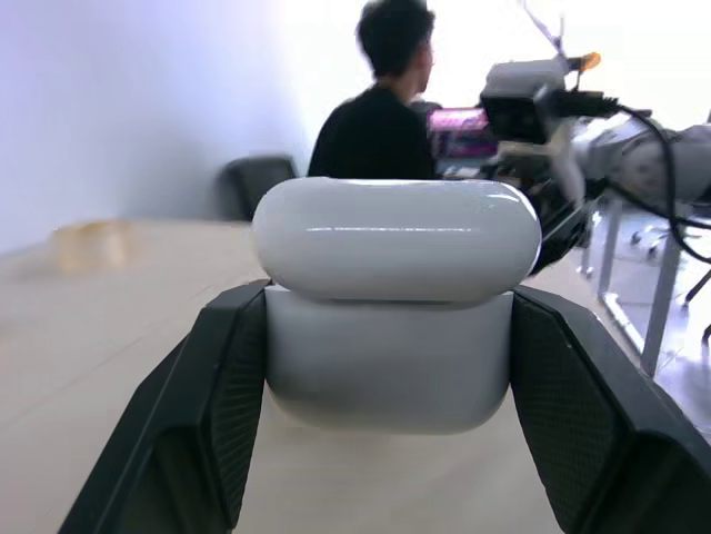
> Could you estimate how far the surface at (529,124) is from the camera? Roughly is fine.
Approximately 28 cm
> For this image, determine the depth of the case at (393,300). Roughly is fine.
Approximately 8 cm
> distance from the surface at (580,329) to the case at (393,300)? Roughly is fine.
Approximately 3 cm
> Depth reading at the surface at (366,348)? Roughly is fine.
Approximately 8 cm
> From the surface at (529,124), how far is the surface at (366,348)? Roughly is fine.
Approximately 25 cm
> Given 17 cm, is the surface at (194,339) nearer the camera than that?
Yes
